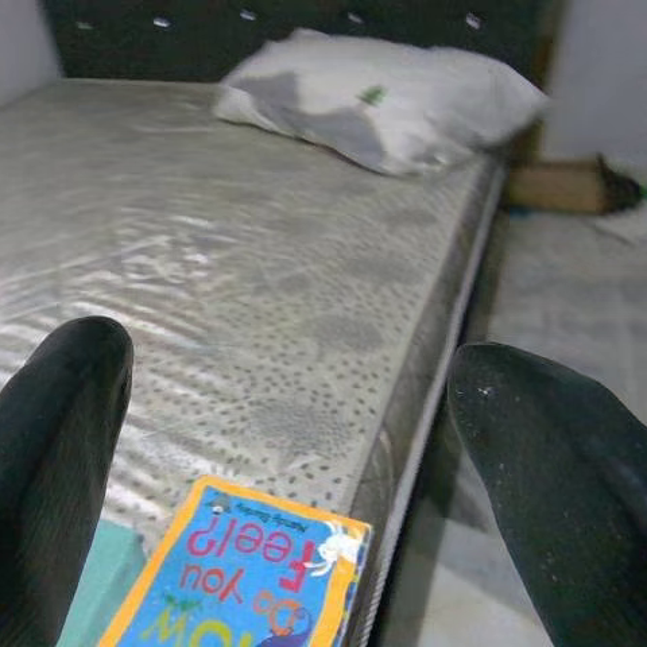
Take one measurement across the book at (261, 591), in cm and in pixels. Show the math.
Actual span ≈ 17.0 cm
Endpoints: (150, 559), (346, 617)
Span in the image = √((346 - 150)² + (617 - 559)²) = 204 px
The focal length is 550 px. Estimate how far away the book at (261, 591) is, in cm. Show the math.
Distance from the camera = focal length × actual span / span in the image = 550 × 17.0 / 204 = 45.8 cm
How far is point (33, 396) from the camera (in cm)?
7.2
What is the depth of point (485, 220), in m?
0.978
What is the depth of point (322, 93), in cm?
107.9
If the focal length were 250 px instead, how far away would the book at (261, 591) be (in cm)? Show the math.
Distance from the camera = focal length × actual span / span in the image = 250 × 17.0 / 204 = 20.8 cm
